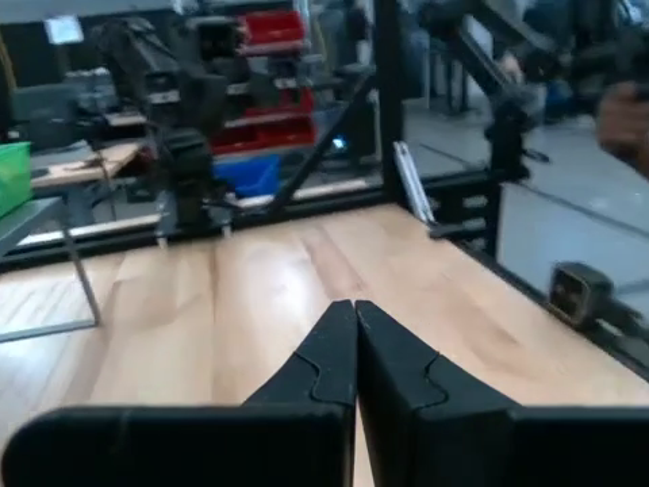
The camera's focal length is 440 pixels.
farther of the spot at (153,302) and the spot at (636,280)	the spot at (636,280)
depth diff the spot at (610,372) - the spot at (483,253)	-22.0 cm
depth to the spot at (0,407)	38.9 cm
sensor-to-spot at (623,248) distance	235.8 cm
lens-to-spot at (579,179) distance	345.6 cm
